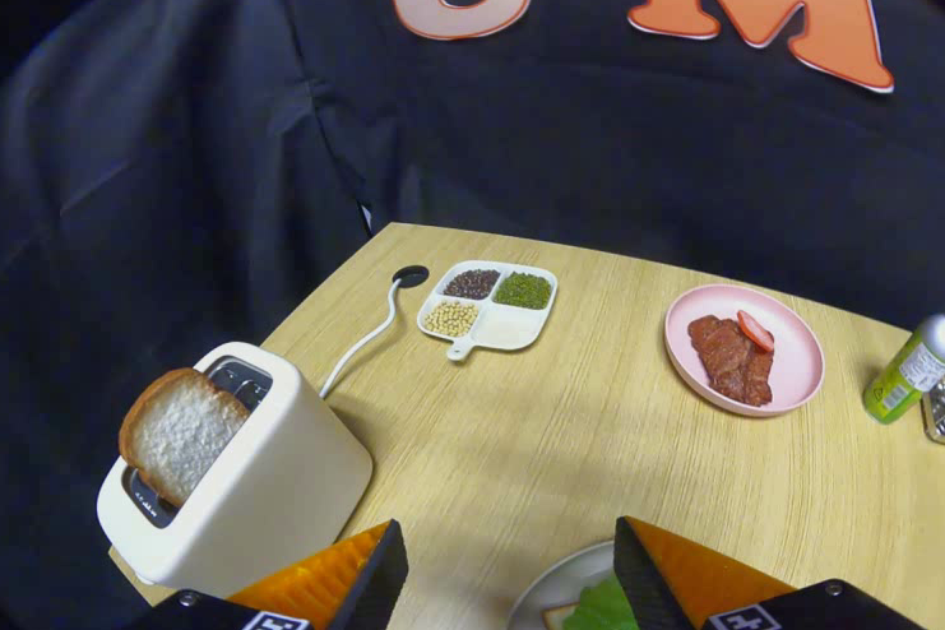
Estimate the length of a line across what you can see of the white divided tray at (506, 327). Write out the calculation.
True size ≈ 16.5 cm
Opposite edges: (420, 310), (551, 310)
Size in the image = 551 − 420 = 131 px
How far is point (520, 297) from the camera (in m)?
0.514
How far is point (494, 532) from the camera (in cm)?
32.5
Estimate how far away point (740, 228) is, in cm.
53.3
